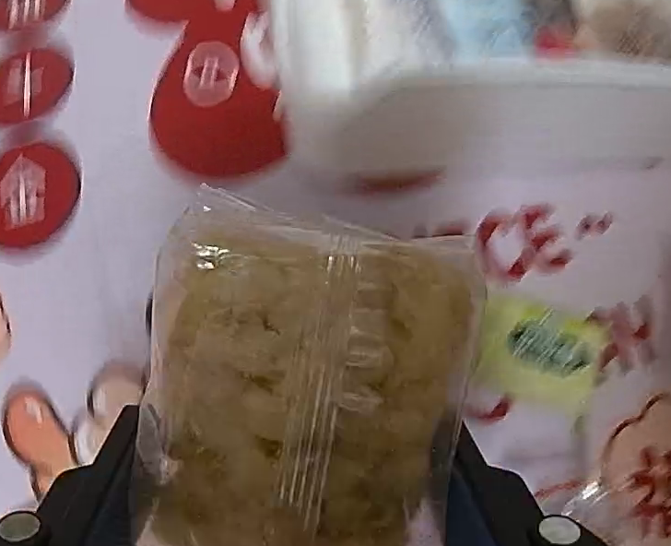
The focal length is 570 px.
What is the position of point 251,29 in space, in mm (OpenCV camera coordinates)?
(-43, -130, 281)

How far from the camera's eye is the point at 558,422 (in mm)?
228

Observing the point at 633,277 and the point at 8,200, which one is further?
the point at 633,277

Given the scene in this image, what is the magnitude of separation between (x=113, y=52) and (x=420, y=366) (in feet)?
0.813

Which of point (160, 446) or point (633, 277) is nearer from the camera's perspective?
point (160, 446)

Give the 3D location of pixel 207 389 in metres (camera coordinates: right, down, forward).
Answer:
(-0.023, 0.021, 0.101)

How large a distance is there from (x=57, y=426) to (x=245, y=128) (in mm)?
156

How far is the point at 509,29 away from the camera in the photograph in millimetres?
263

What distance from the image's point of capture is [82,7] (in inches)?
10.87

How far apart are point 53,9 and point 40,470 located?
0.819 feet

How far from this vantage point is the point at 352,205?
250 millimetres

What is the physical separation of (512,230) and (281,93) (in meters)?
0.128

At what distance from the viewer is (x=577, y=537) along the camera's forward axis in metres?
0.071

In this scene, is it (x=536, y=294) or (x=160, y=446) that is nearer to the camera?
(x=160, y=446)

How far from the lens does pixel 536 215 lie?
0.862 ft

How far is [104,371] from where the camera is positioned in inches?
8.30

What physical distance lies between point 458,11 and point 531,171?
89mm

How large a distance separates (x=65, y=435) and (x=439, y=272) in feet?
0.550

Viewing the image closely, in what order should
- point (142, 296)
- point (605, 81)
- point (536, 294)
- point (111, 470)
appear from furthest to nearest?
point (536, 294) > point (142, 296) > point (605, 81) > point (111, 470)

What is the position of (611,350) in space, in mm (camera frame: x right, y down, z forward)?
(130, 36, 243)

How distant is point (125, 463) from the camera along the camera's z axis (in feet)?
0.296

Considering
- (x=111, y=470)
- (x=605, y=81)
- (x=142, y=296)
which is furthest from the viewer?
(x=142, y=296)

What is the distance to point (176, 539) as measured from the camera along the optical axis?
0.099 metres
